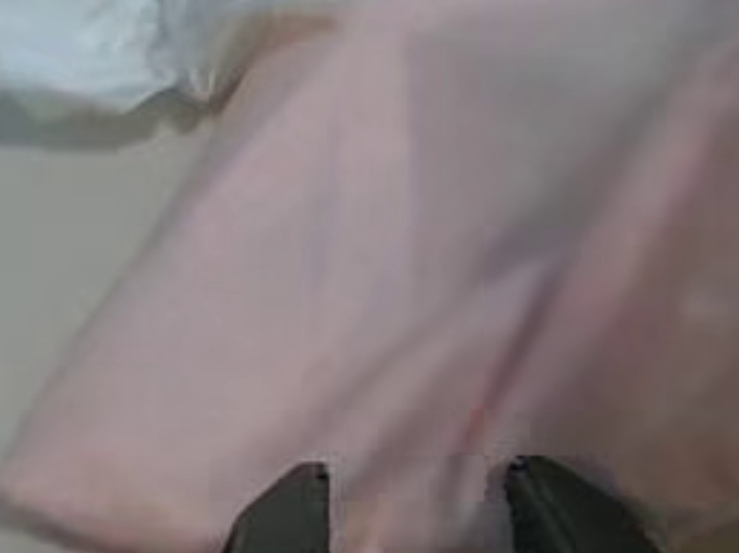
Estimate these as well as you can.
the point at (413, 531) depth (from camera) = 11.6 centimetres
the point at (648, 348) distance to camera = 10.5 centimetres
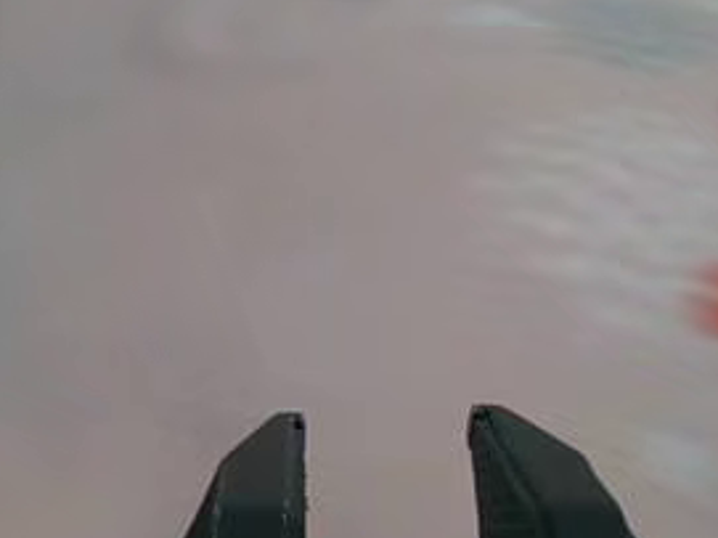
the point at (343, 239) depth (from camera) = 26.2 centimetres
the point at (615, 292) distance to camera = 26.0 centimetres
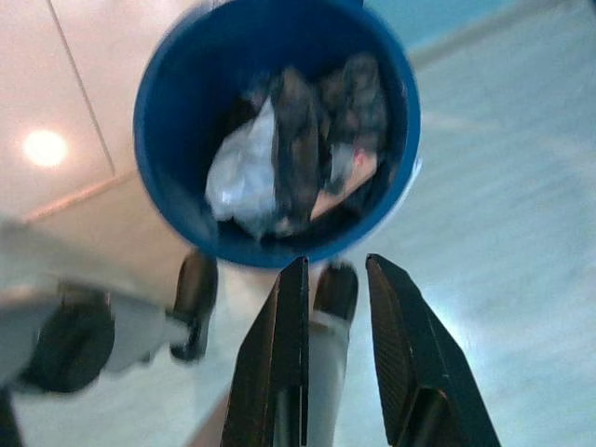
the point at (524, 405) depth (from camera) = 59.4 centimetres
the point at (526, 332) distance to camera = 60.6 centimetres
